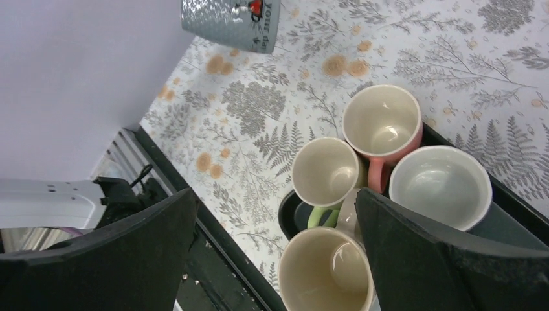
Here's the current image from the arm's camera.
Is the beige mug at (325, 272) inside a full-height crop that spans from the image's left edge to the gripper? no
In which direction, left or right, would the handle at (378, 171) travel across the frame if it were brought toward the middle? left
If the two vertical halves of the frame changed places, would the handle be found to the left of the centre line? yes
